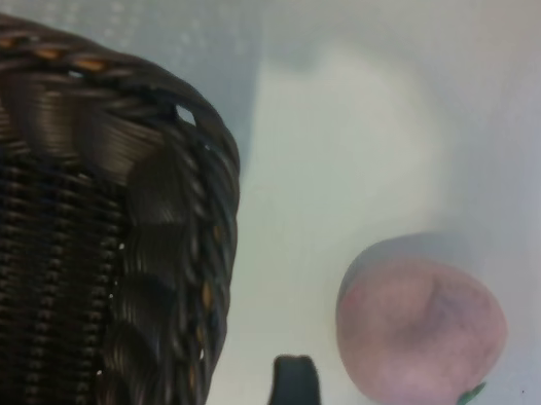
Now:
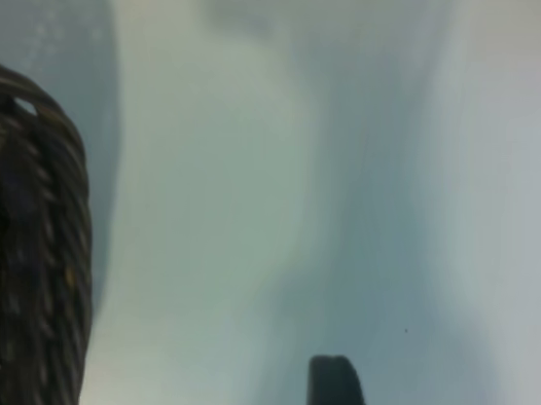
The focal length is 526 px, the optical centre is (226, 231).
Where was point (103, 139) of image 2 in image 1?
hidden
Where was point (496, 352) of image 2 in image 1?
out of view
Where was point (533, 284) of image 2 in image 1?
out of view
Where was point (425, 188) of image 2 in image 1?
out of view
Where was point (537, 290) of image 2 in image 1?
out of view
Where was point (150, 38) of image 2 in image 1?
[295, 52]
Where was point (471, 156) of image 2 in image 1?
out of view
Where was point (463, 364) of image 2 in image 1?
out of view
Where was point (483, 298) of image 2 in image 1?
out of view
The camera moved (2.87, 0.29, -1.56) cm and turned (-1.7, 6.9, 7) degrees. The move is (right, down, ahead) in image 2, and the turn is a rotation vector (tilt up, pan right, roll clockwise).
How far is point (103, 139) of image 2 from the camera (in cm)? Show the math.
Match in image 1: hidden, so can't triangulate
Estimated depth ≈ 25.7 cm
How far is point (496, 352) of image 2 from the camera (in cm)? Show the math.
Match in image 1: out of view, so can't triangulate
Estimated depth ≈ 28.8 cm
